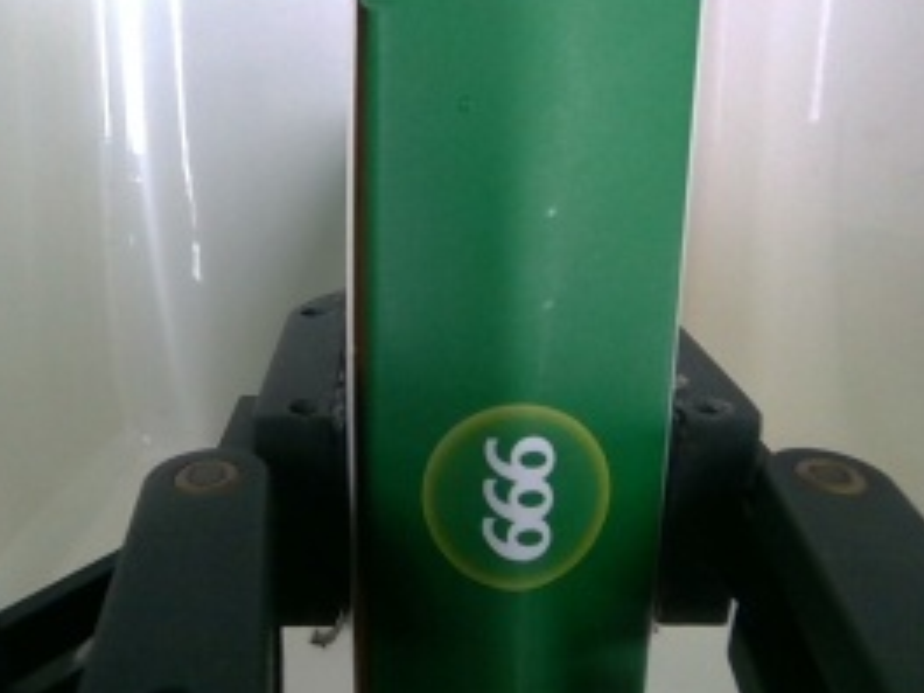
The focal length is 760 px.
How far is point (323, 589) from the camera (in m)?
0.080
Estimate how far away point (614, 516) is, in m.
0.070
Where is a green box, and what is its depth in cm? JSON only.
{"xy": [530, 26], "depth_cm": 5.9}
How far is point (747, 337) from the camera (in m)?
0.210
